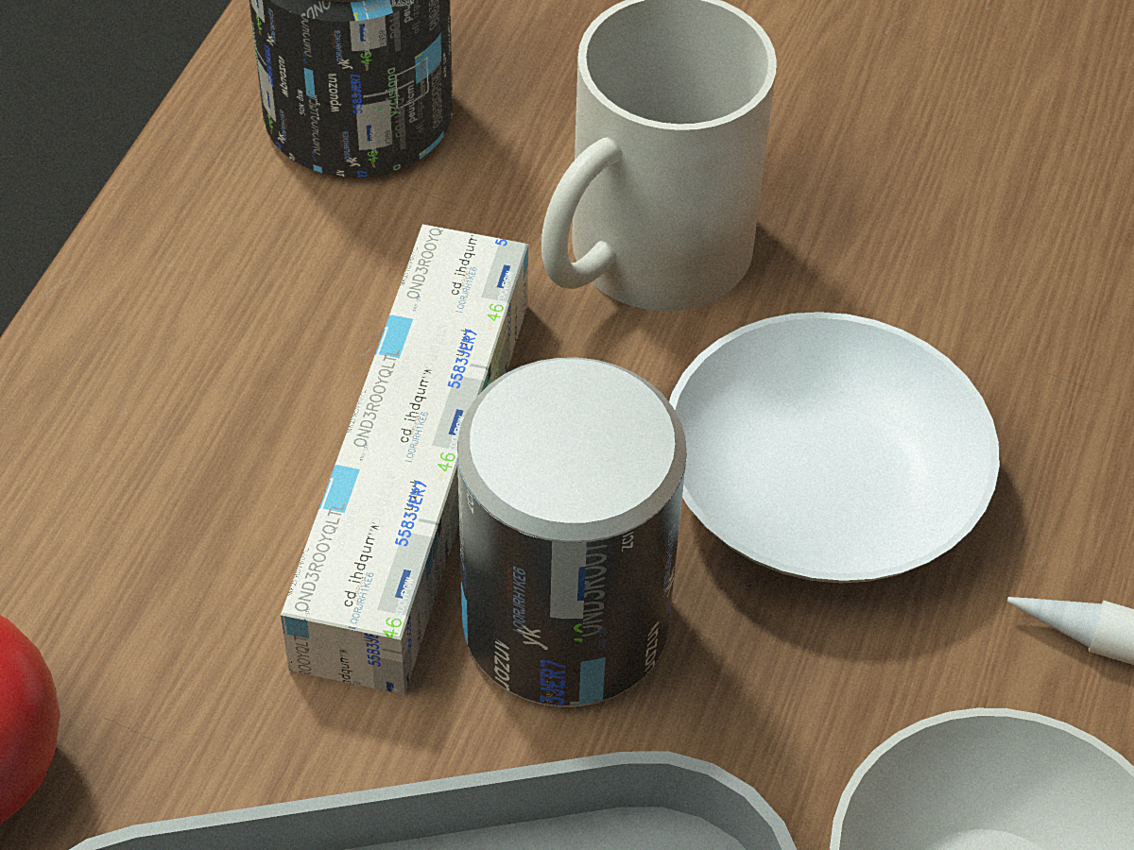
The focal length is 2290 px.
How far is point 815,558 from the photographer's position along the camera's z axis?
833mm

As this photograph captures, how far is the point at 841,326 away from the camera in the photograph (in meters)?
0.875

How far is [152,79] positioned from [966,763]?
144.5 cm

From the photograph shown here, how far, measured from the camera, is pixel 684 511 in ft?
2.796

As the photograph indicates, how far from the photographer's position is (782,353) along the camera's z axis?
87.8 centimetres

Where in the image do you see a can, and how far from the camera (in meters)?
(569, 529), 0.714 meters

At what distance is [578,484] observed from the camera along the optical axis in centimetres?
72.3

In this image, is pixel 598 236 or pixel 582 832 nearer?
pixel 582 832

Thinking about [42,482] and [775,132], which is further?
[775,132]

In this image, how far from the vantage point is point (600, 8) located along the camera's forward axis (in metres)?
1.019

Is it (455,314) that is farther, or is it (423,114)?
(423,114)

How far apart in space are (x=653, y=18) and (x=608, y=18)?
0.90 inches

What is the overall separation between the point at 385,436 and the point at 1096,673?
26.8 cm

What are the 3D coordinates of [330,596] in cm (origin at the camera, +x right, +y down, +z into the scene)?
(-8.1, 5.9, 78.1)

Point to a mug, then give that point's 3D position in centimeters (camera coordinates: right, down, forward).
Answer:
[659, 178], at (3.4, -9.2, 85.2)

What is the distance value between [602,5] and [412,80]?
140mm

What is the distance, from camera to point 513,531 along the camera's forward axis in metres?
0.719

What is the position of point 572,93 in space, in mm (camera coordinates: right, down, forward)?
(2, -143, 985)

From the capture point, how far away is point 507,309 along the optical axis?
86.3 centimetres
